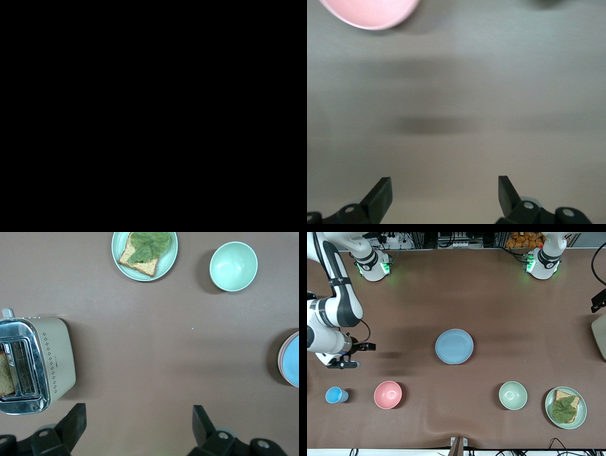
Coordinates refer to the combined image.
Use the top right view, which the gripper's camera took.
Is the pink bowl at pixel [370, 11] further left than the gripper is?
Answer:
yep
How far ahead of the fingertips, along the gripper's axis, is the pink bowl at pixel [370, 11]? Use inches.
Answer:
The approach depth from the fingertips to the pink bowl at pixel [370, 11] is about 4.7 in.
